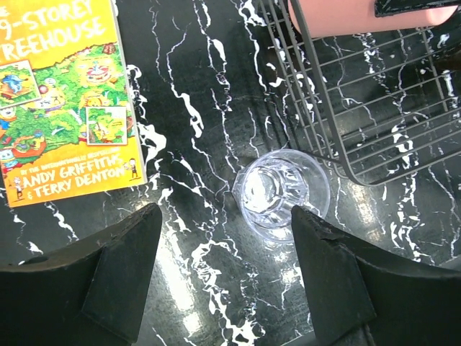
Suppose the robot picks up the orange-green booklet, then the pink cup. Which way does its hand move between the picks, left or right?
right
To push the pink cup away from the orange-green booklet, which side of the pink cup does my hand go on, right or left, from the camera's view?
left
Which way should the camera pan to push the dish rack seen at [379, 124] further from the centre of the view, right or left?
left
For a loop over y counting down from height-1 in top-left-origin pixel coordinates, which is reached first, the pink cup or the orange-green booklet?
the orange-green booklet
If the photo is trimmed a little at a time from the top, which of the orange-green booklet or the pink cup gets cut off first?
the pink cup
